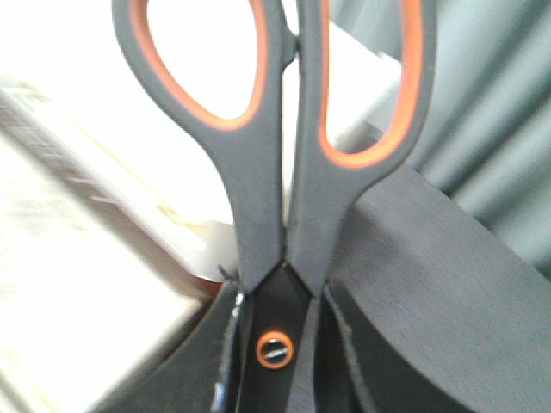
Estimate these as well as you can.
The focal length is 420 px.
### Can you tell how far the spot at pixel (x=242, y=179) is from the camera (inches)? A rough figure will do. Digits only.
4

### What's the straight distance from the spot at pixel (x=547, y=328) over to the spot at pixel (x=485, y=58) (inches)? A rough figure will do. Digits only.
15

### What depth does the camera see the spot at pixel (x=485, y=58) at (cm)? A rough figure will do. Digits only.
54

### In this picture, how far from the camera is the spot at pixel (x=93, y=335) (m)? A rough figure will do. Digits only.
0.32

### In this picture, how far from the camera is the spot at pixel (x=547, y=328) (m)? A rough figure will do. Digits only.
0.61

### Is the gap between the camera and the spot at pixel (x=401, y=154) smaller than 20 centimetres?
Yes

